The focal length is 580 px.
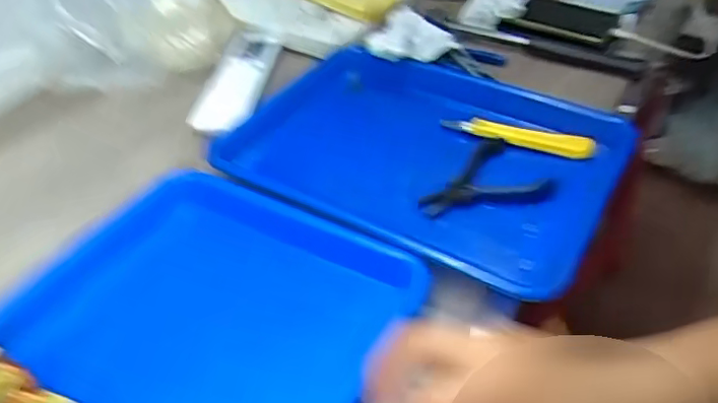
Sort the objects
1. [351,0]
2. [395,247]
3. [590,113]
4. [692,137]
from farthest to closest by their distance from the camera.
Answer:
[692,137], [351,0], [590,113], [395,247]

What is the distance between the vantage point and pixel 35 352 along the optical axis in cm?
44.5

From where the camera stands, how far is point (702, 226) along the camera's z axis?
1462 mm

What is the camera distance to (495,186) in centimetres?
50.0

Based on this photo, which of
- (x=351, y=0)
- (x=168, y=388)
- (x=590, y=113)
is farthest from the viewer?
(x=351, y=0)

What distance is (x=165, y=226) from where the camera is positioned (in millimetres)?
481

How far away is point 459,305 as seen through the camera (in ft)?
1.393

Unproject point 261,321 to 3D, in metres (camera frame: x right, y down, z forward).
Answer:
(-0.082, 0.102, 0.493)

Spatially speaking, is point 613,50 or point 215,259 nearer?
point 215,259

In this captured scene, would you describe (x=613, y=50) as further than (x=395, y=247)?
Yes

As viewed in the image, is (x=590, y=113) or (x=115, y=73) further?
(x=115, y=73)

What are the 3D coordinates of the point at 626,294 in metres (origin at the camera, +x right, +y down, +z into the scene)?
(0.691, 0.242, 1.492)

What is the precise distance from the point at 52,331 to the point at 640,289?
4.677 feet

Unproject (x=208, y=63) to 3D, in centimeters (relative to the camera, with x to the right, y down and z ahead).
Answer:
(-16.5, -15.1, 64.4)

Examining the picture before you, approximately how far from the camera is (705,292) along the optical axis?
4.857 ft

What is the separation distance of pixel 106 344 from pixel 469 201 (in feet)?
1.044

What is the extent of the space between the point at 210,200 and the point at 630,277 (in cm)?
131.1

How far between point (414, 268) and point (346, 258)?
5.7 centimetres

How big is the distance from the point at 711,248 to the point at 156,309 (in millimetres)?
1447

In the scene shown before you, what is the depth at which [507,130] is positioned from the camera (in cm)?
55.7

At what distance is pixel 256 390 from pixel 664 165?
1.330 m

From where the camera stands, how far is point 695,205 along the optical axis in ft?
4.785

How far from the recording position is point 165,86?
0.661 metres
